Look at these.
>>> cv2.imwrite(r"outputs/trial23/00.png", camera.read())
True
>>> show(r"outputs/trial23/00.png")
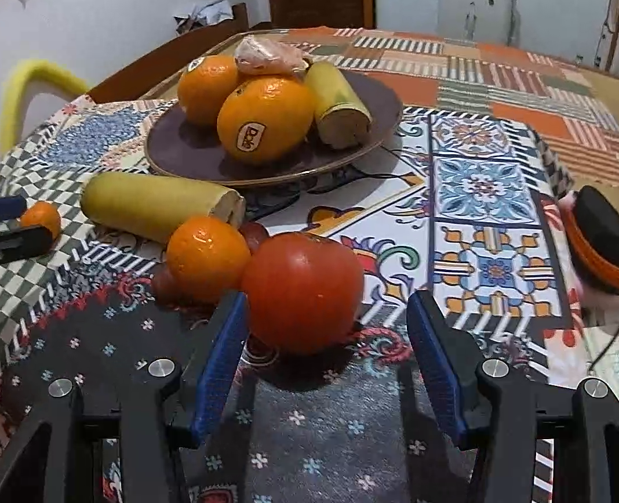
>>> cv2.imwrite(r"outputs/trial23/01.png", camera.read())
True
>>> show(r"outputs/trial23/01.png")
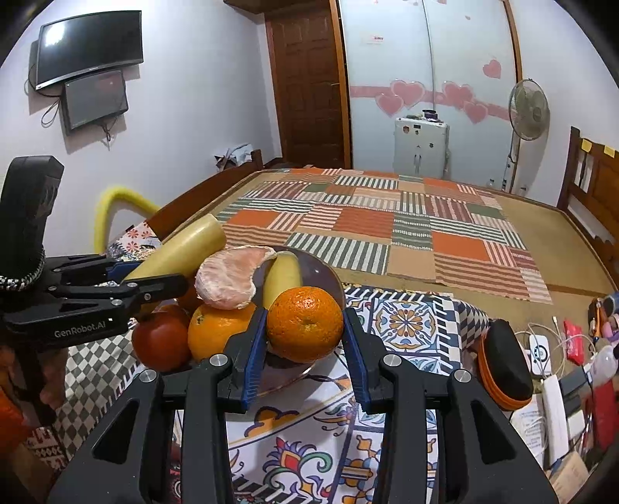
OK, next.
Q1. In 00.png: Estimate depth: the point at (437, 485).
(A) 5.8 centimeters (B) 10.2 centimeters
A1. B

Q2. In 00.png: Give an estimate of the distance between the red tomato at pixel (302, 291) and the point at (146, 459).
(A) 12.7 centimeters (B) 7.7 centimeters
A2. B

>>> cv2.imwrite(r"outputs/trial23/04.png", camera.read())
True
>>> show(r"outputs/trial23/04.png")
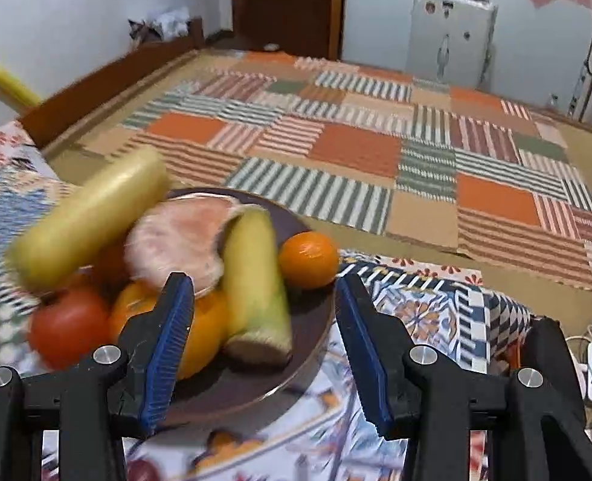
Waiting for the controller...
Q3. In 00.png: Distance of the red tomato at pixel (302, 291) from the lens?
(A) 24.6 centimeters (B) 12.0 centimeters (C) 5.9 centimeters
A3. B

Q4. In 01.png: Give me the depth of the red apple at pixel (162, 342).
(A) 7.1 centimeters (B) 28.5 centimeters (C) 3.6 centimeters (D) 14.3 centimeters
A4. D

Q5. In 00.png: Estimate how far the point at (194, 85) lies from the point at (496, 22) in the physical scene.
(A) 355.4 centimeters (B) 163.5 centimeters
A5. B

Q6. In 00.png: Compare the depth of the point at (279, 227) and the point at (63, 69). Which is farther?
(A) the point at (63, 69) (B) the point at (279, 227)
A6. A

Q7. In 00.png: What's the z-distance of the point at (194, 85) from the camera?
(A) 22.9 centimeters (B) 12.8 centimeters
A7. A

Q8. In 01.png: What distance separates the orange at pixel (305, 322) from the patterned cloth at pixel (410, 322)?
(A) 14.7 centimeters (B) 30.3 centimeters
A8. A

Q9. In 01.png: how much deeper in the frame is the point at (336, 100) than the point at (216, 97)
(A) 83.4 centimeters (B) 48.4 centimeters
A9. B

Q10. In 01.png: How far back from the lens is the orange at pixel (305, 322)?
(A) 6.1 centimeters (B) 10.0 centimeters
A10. B

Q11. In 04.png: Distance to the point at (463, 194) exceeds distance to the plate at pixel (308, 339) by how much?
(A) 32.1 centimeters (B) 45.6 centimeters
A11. B

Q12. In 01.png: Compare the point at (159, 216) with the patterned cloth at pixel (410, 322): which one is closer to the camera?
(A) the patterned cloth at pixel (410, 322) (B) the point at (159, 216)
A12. A

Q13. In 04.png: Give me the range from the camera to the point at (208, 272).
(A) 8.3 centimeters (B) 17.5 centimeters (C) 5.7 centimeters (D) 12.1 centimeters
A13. B

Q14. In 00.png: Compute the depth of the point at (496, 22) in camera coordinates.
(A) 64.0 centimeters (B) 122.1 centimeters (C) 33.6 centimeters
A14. B

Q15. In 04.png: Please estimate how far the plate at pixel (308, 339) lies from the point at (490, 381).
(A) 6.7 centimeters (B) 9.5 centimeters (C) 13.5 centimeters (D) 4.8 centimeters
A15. C

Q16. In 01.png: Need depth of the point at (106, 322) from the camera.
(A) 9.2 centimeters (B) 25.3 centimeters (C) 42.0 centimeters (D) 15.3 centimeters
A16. A

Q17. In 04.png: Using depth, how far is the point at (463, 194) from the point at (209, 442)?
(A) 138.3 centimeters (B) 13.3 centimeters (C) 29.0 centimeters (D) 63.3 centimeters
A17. D

